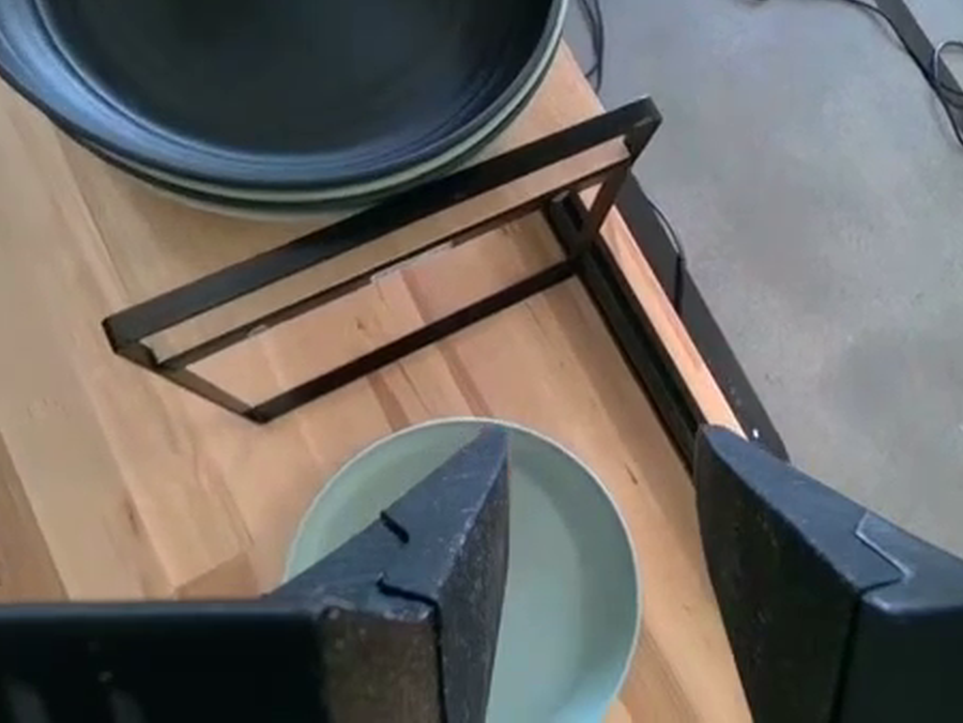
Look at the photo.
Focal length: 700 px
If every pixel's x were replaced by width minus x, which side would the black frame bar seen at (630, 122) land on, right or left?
left
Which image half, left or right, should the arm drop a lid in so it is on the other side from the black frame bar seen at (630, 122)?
left
